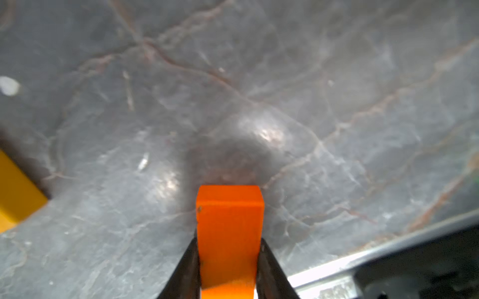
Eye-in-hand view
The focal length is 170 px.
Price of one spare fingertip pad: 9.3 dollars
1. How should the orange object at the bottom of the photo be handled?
Hold it firmly by its opposite sides so it doesn't slip or twist.
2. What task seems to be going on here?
A gripper seems to be picking up or placing a block.
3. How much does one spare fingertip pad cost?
9.3 dollars
4. Is the fingertip distance to the orange block at (229, 220) shorter than 6.6 cm?
Yes
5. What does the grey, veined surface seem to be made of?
Marble or similar stone
